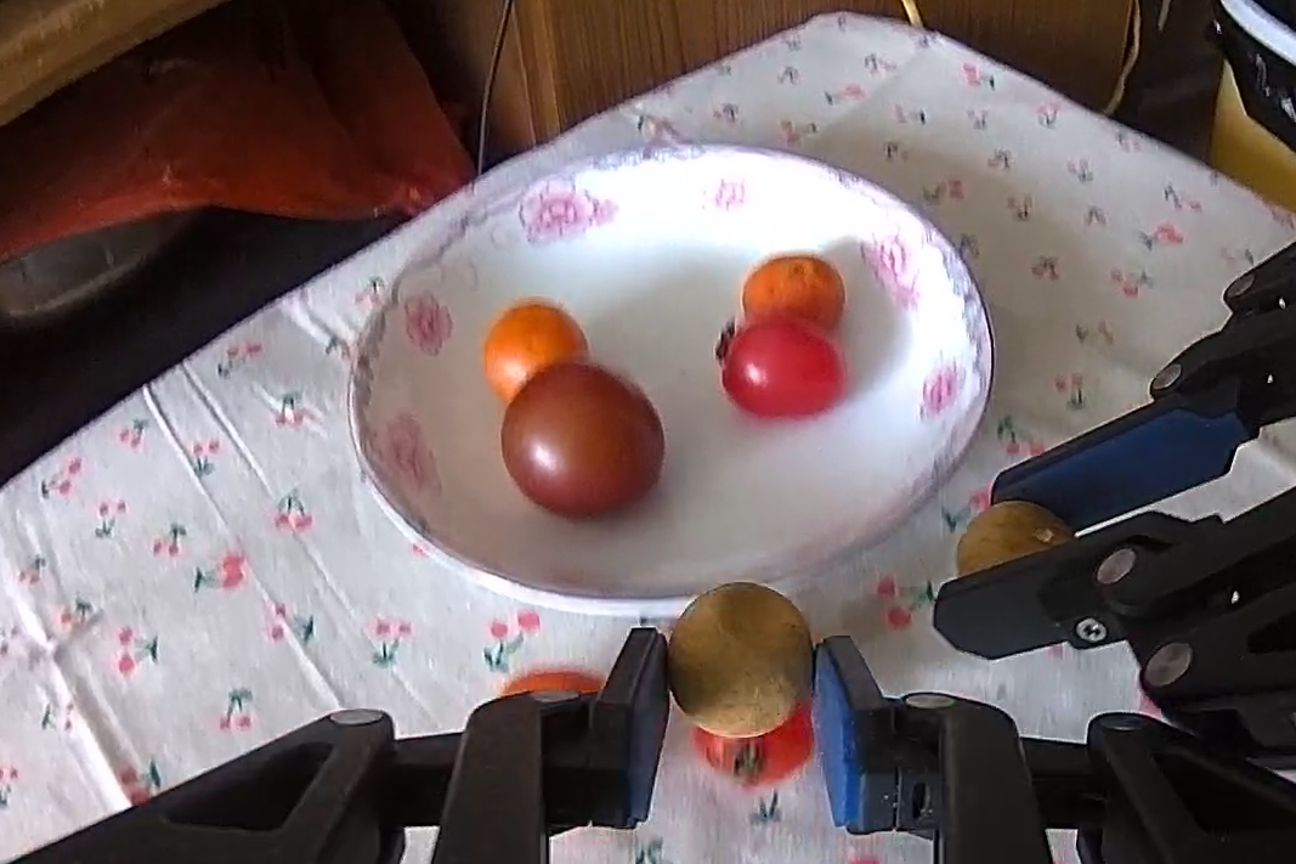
Input: Is the 0.021 meters opening of the gripper too small for the brown round fruit at (582, 430)?
A) No
B) Yes
Output: B
Input: With fingers that open to 0.01 meters, is the dark red tomato at (777, 371) too wide for the gripper to close around it?
A) Yes
B) No
Output: A
Input: The brown round fruit at (582, 430) is the destination. Which way should the dark red tomato at (777, 371) be pushed: left or right?
A) left
B) right
Output: A
